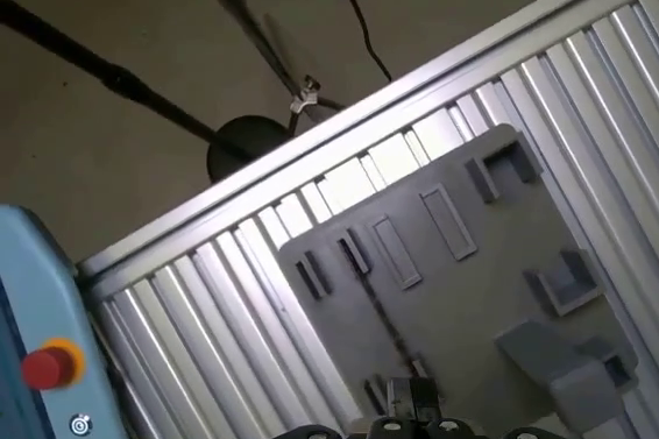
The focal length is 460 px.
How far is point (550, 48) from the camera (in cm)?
35.3
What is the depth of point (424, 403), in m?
0.141
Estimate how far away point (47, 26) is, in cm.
47.7
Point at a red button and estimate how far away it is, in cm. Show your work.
Location: (48, 368)
Edges: (44, 348), (52, 388)
Span in the image = sqrt((52 - 44)^2 + (388 - 348)^2) = 41 px
Physical span: about 2.8 cm
Depth = focal length * physical span / span in the image = 460 * 2.8 / 41 = 31.4 cm
